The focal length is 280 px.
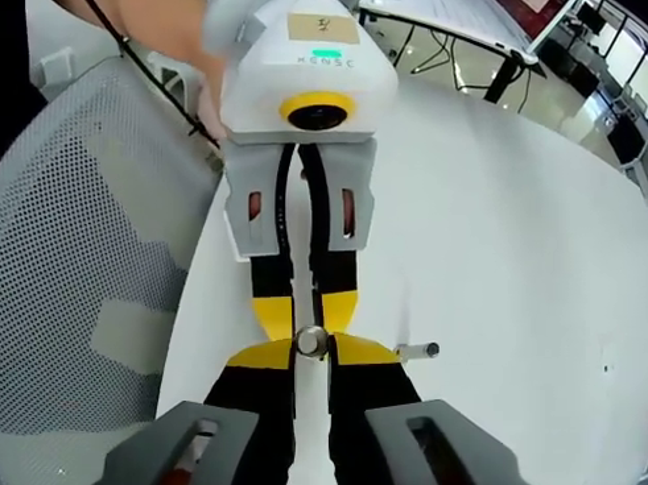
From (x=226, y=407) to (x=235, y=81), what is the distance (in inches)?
4.02

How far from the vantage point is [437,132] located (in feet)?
1.147

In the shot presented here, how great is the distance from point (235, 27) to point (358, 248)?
0.407 ft

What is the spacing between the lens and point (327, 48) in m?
0.072

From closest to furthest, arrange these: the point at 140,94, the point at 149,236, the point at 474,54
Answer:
the point at 140,94
the point at 149,236
the point at 474,54

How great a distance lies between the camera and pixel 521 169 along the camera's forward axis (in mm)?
349

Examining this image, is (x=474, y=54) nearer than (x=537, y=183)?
No

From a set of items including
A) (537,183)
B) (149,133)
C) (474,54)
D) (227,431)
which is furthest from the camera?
(474,54)

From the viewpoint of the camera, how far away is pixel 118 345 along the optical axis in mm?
179

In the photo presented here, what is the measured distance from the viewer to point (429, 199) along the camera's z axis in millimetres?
298

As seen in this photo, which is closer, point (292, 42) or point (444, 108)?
point (292, 42)

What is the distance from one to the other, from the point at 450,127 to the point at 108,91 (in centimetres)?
41.7

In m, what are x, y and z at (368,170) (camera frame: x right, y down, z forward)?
(0.025, -0.040, 0.151)

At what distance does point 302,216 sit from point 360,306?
10.1 cm

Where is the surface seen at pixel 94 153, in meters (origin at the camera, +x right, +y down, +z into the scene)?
(-0.164, -0.061, 0.143)

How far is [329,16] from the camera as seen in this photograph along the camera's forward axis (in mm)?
73

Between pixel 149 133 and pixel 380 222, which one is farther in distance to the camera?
pixel 380 222

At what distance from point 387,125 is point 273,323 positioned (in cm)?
29.6

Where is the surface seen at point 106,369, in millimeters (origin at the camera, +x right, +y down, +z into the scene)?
(-179, 114, 165)

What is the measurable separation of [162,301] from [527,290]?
15.47 inches

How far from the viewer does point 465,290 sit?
258 mm

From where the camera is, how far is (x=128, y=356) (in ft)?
0.618

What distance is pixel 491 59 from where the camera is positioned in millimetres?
1992
